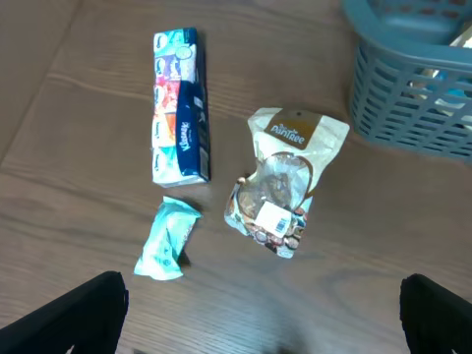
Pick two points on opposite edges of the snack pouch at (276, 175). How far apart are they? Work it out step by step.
Actual size ≈ 20.5 cm
Opposite edges: (250, 236), (304, 111)
Size in the image = √((304 - 250)² + (236 - 111)²) = 136 px
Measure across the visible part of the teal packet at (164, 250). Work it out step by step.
Actual size ≈ 11.7 cm
Opposite edges: (155, 279), (181, 202)
Size in the image = √((181 - 155)² + (279 - 202)²) = 81 px
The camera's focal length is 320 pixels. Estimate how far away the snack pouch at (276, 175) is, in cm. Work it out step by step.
Distance = focal length × actual size / size in the image = 320 × 20.5 / 136 = 48.2 cm
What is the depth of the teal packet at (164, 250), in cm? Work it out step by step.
Distance = focal length × actual size / size in the image = 320 × 11.7 / 81 = 46.2 cm
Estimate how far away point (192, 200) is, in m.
0.512
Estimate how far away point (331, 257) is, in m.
0.469
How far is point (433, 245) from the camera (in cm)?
46.0
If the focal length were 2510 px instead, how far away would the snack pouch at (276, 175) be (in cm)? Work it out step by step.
Distance = focal length × actual size / size in the image = 2510 × 20.5 / 136 = 378.3 cm
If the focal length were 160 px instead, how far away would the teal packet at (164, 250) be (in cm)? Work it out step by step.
Distance = focal length × actual size / size in the image = 160 × 11.7 / 81 = 23.1 cm
